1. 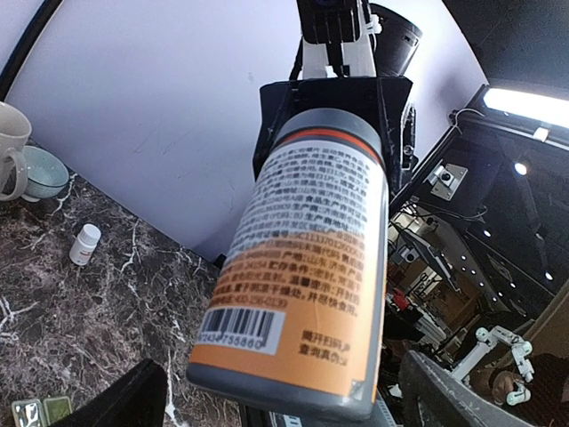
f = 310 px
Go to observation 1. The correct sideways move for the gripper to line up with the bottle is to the left.
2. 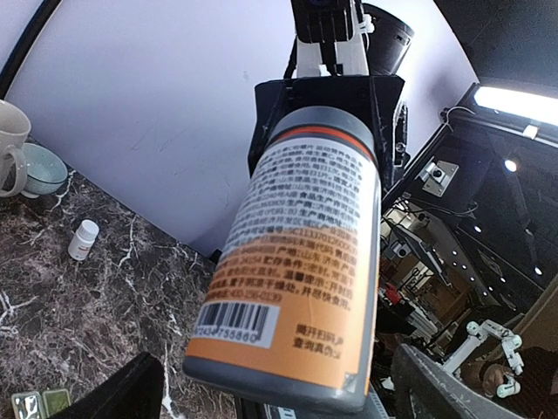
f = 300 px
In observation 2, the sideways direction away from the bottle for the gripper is right.
